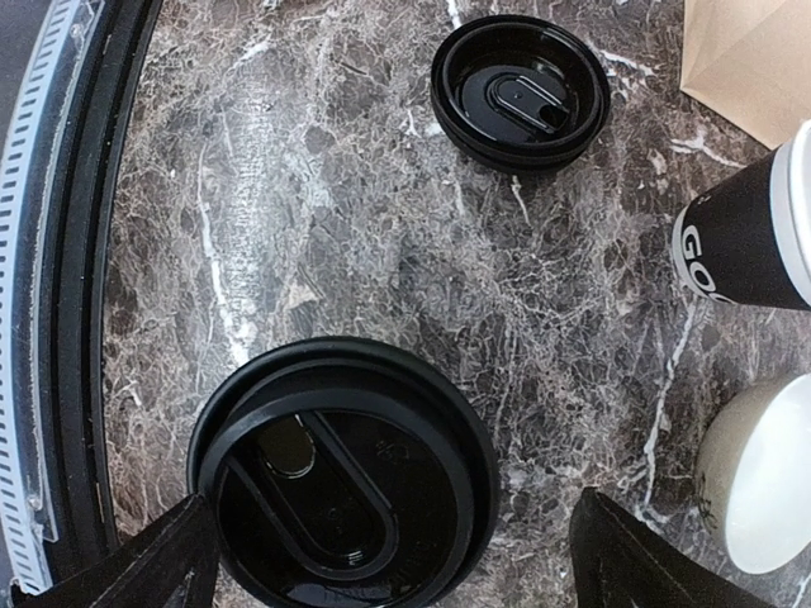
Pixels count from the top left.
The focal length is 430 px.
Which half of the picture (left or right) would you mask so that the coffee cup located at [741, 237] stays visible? left
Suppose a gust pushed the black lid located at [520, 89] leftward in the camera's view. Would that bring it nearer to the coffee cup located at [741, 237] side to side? no
